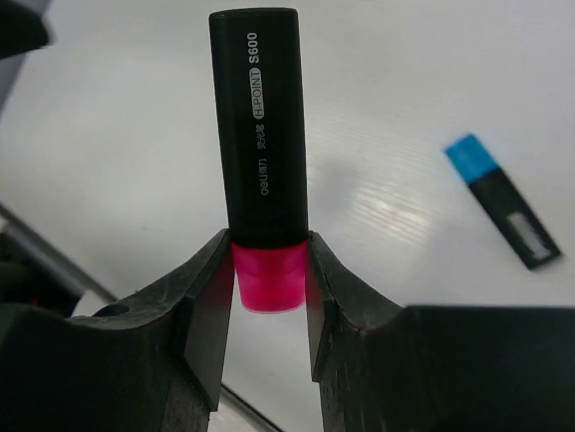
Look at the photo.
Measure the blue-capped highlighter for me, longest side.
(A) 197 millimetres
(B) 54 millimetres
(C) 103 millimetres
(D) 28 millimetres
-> (C) 103 millimetres
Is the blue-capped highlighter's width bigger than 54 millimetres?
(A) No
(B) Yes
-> (A) No
